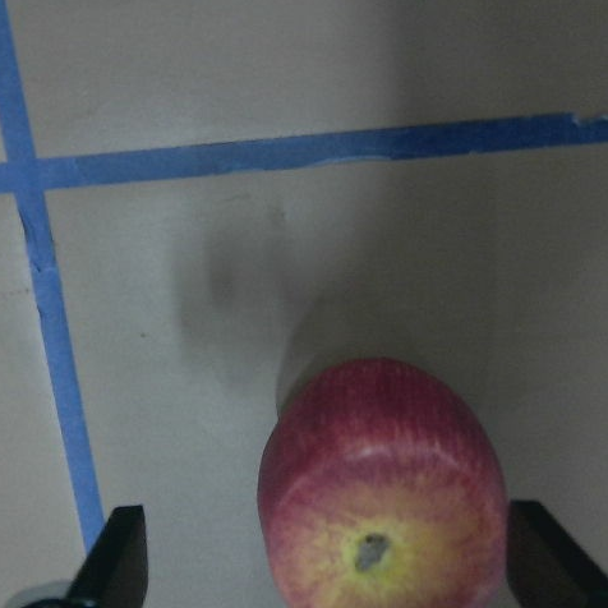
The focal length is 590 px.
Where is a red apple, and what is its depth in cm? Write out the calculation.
Location: (382, 493)
Edge pixels: (259, 483), (502, 483)
Apparent size = 502 - 259 = 243 px
Actual size ≈ 7.0 cm
Depth = focal length × actual size / apparent size = 590 × 7.0 / 243 = 17.0 cm
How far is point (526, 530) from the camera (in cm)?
13.3
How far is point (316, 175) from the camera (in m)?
0.19
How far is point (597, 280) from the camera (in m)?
0.20
